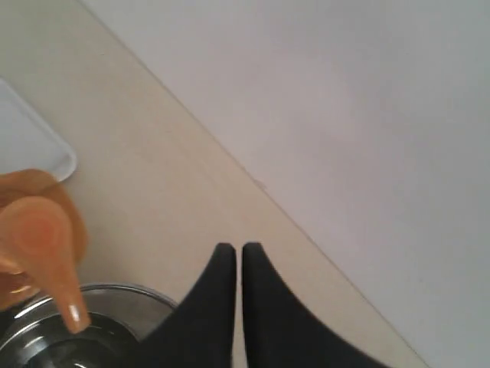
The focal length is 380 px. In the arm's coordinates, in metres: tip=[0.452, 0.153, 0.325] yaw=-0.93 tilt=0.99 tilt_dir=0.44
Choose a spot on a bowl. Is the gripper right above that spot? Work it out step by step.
Bowl: pixel (122, 295)
Spot straight below the gripper: below the image
Offset right in the image ≈ -0.031 m
Offset up in the image ≈ 0.063 m
Image right, in the arm's axes = (cos(yaw), sin(yaw)) = (cos(-0.93), sin(-0.93)) = (0.598, -0.802)
Image up, in the arm's axes = (-sin(yaw), cos(yaw)) = (0.802, 0.598)
Move = offset right × image right + offset up × image up = -0.031 × (0.598, -0.802) + 0.063 × (0.802, 0.598) = (0.032, 0.063) m
Goal = tip + move = (0.452, 0.153) + (0.032, 0.063) = (0.484, 0.216) m
Length of the move = √(0.032² + 0.063²) = 0.071 m
Lined up (within 0.02 m)? 0.071 ≥ 0.02, so no
